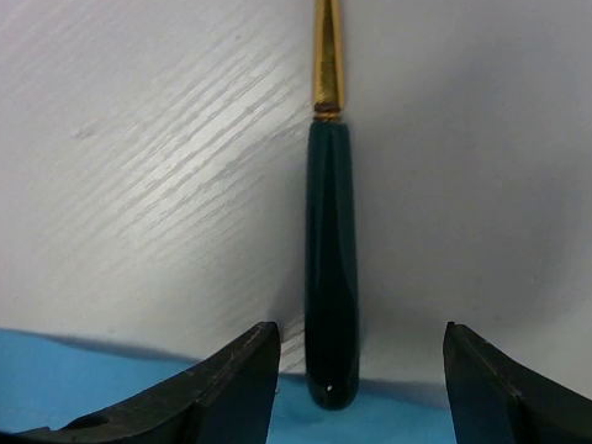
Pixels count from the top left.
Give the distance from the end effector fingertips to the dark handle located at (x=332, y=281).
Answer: It's 0.9 inches.
